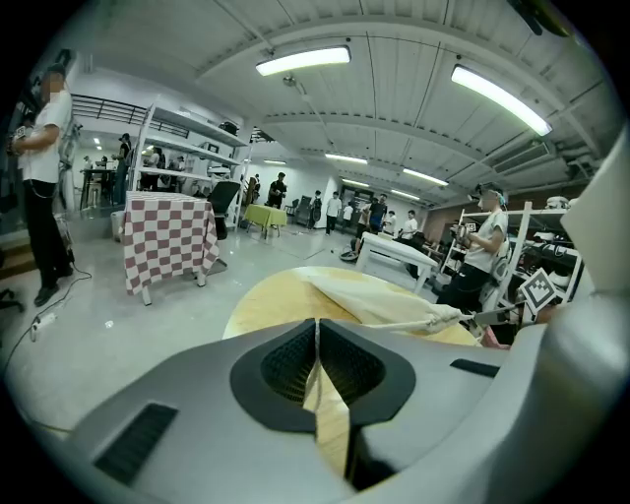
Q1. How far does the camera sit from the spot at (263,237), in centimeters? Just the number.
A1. 335.8

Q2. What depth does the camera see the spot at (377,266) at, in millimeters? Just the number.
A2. 1260

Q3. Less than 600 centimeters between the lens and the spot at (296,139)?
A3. Yes

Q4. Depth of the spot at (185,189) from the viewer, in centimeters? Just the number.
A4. 474.3

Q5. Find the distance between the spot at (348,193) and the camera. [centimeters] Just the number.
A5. 532.2

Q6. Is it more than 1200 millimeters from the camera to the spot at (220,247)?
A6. Yes

